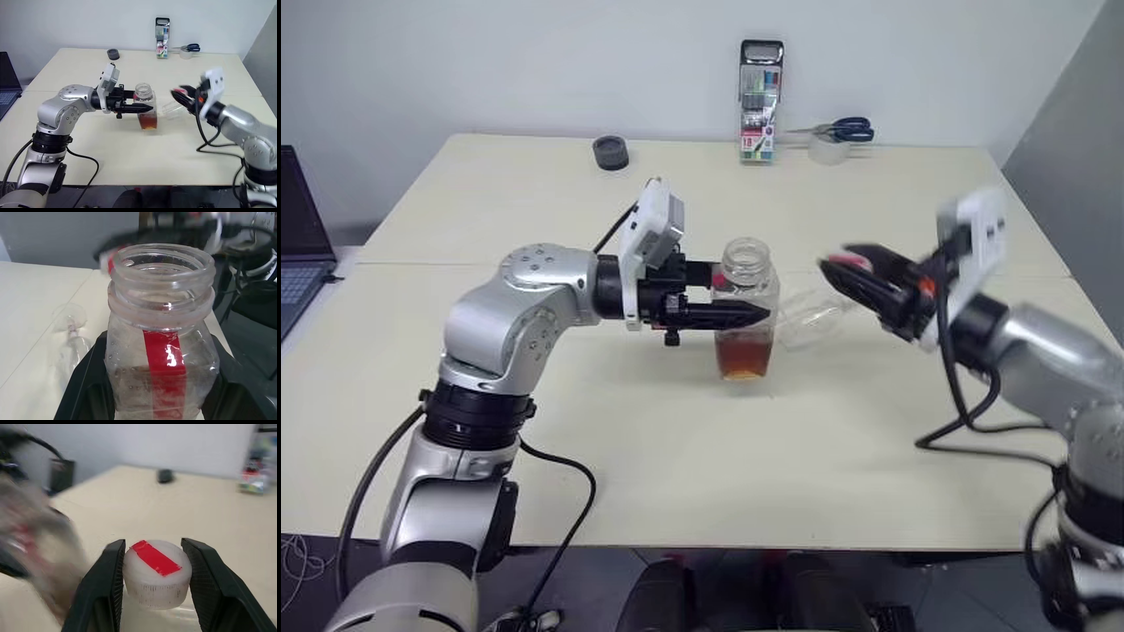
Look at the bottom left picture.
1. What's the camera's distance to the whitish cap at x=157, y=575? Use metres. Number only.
0.076
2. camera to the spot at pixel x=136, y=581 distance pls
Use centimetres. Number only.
7.7
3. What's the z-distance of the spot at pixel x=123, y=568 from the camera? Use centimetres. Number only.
8.5
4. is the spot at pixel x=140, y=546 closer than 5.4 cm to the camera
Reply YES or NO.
NO
